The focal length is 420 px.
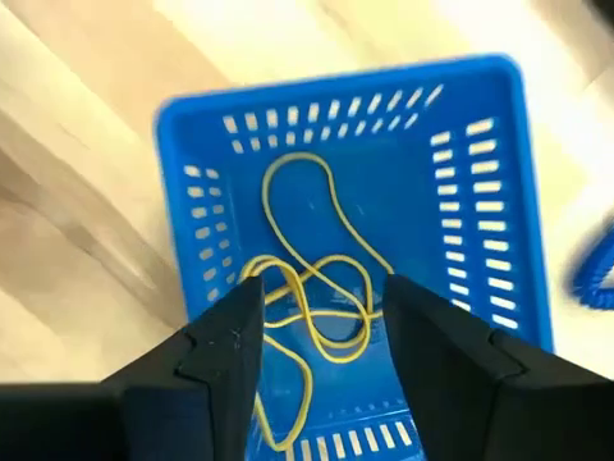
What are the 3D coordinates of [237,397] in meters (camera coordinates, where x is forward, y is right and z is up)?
(0.075, -0.013, -0.030)

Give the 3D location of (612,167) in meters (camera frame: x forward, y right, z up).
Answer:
(0.194, 0.140, 0.029)

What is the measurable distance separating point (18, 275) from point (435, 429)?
0.576ft

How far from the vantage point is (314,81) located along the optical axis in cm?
12.3

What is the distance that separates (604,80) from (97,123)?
0.225 meters

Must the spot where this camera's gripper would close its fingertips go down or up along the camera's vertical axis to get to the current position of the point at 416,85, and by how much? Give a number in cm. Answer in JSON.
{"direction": "up", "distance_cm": 6.3}

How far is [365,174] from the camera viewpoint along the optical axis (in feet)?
0.596

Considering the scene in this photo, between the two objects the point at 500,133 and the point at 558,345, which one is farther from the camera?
the point at 558,345

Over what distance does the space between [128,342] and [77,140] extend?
0.089m

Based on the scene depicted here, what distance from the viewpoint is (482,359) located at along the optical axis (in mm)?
66

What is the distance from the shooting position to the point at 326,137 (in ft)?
0.559

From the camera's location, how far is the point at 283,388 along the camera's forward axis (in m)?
0.187

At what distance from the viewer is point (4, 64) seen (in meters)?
0.166

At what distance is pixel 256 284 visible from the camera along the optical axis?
9.8 centimetres

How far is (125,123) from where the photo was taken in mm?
173

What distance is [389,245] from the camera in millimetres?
185

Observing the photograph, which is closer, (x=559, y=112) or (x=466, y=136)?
(x=466, y=136)

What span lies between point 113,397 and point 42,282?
0.172 metres

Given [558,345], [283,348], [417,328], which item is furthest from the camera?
[558,345]

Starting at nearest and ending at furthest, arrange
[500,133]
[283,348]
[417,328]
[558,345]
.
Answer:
1. [417,328]
2. [500,133]
3. [283,348]
4. [558,345]

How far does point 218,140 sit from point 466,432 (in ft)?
0.386

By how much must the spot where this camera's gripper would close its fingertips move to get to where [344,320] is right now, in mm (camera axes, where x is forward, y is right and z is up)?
(78, 10, -23)

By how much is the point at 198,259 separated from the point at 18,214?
98 millimetres

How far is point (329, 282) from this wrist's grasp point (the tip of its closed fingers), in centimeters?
7.3

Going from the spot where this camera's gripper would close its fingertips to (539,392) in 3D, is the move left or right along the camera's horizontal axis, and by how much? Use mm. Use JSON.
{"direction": "right", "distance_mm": 23}

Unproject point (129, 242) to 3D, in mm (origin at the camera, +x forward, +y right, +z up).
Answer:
(177, -76, -5)

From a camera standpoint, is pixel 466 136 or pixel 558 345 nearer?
pixel 466 136
